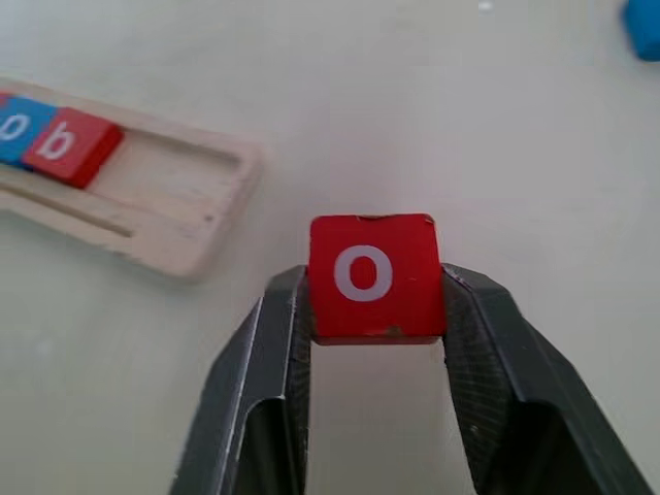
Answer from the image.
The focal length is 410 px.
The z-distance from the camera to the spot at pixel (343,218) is 10 centimeters.
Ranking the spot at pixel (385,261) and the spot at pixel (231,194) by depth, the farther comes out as the spot at pixel (231,194).
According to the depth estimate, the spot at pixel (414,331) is 9 centimeters from the camera.
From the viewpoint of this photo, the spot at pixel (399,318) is 9 centimeters away.
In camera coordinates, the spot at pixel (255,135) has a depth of 16 centimeters.
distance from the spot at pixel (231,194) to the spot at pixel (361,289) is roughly 7 centimeters
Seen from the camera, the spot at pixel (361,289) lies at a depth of 10 centimeters.
